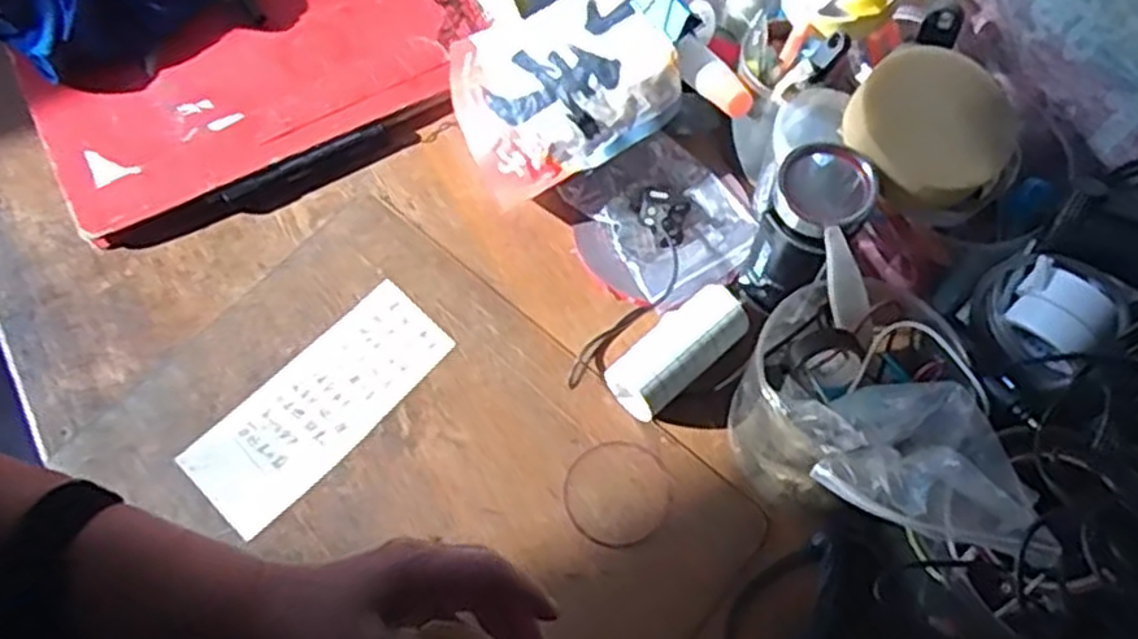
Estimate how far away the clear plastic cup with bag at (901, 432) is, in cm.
54.7
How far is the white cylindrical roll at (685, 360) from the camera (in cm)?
62.1
